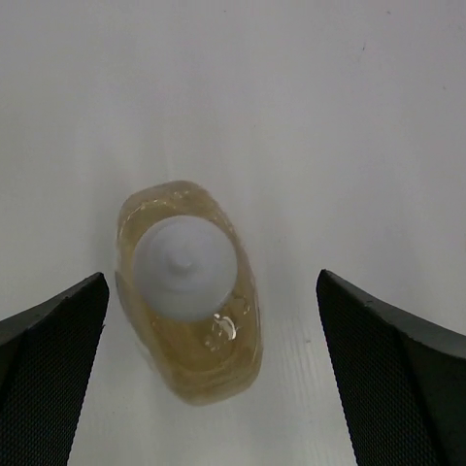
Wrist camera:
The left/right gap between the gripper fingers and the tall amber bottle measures 0.7 cm to the left.
